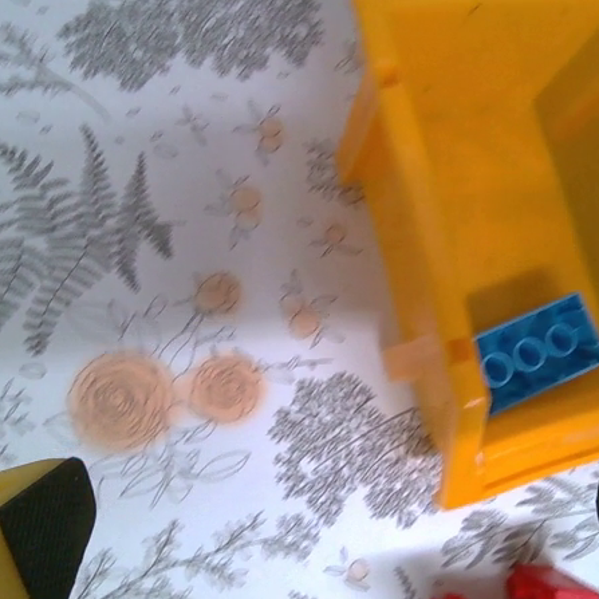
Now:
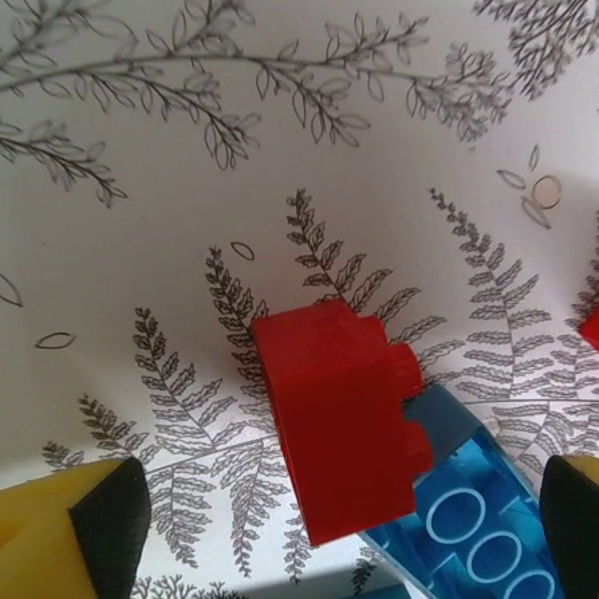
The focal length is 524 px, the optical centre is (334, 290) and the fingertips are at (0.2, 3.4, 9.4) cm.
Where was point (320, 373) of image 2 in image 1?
out of view
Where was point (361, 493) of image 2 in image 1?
out of view
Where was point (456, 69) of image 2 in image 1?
[283, 529]
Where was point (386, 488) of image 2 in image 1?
out of view
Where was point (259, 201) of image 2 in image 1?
out of view
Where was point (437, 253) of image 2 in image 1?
out of view
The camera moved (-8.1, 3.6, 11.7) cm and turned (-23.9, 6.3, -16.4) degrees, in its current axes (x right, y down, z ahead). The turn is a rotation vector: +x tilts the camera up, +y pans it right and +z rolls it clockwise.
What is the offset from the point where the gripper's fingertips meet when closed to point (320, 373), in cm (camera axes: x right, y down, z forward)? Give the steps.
Match in image 1: out of view, so can't triangulate
Depth by eye ≈ 7.9 cm
Right of the camera = (x - centre x) * depth / focal length = (320 - 334) * 7.9 / 524 = -0.2 cm
Down from the camera = (y - centre y) * depth / focal length = (373 - 290) * 7.9 / 524 = 1.3 cm
From the fingertips = (right, down, depth) - fingertips = (-0.2, 1.3, 7.9) - (0.2, 3.4, 9.4) = (-0.4, -2.1, -1.5) cm
Is that point where the fingertips would close? no
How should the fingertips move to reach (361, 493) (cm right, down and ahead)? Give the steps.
Match in image 1: out of view, so can't triangulate
Depth by eye ≈ 8.5 cm
Right of the camera = (x - centre x) * depth / focal length = (361 - 334) * 8.5 / 524 = 0.4 cm
Down from the camera = (y - centre y) * depth / focal length = (493 - 290) * 8.5 / 524 = 3.3 cm
From the fingertips = (right, down, depth) - fingertips = (0.4, 3.3, 8.5) - (0.2, 3.4, 9.4) = (0.2, -0.1, -0.9) cm
Is that point where the fingertips would close? yes
